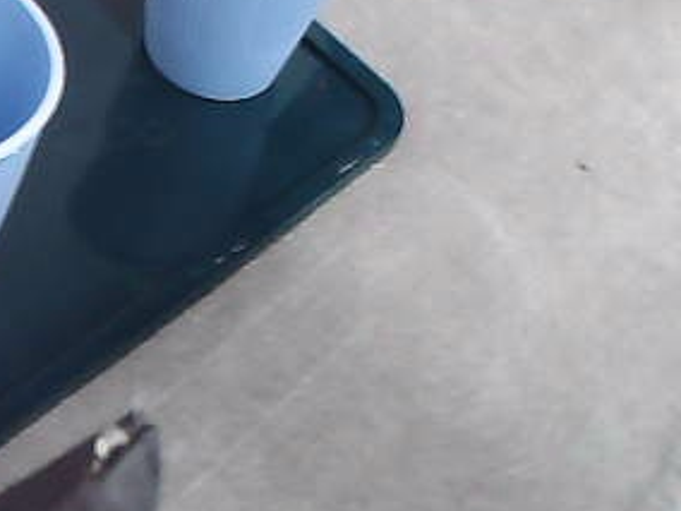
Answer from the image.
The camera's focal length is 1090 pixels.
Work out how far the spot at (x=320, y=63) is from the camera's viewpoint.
Measured from the camera, the spot at (x=320, y=63) is 49.6 centimetres away.
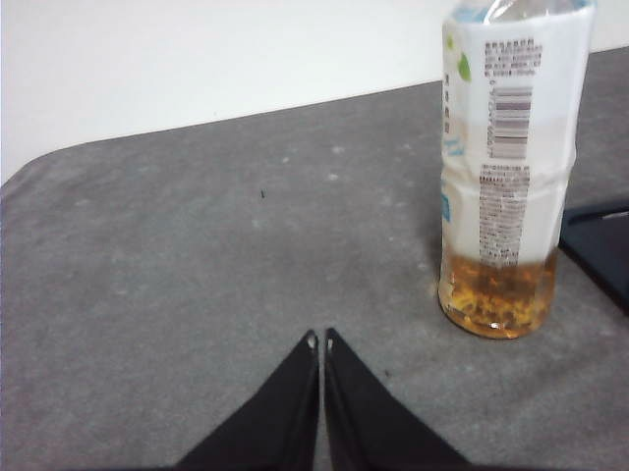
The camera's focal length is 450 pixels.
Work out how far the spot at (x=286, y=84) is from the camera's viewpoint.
Measured from the camera, the spot at (x=286, y=84) is 66.3 centimetres away.
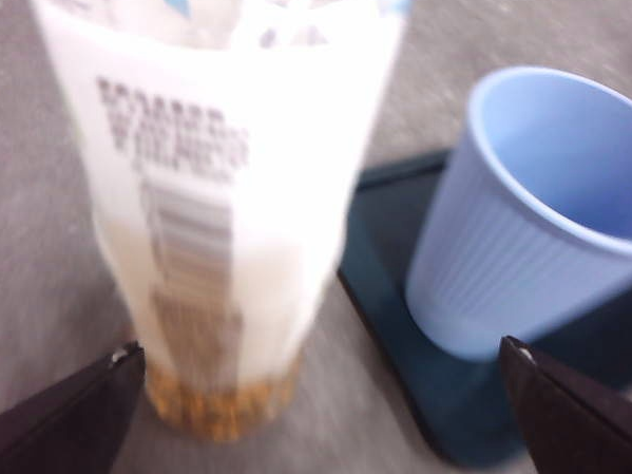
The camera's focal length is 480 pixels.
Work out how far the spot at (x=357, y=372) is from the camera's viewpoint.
Measured from the camera, the spot at (x=357, y=372) is 22.0 centimetres away.
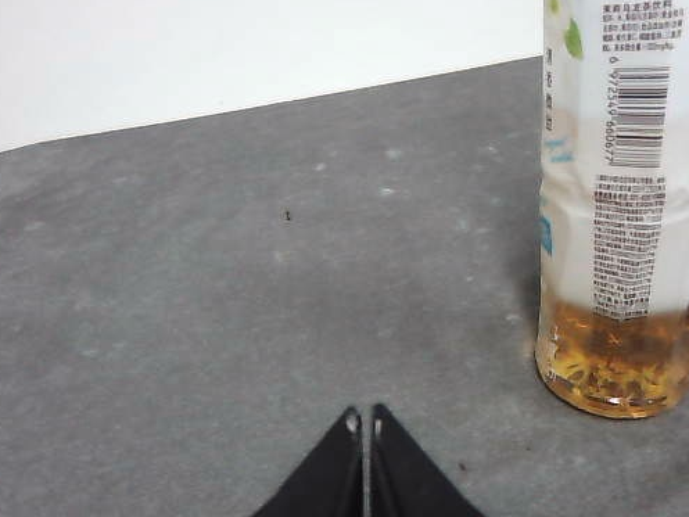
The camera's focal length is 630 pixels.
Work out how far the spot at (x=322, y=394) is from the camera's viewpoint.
Measured from the camera, the spot at (x=322, y=394) is 30.0 centimetres away.
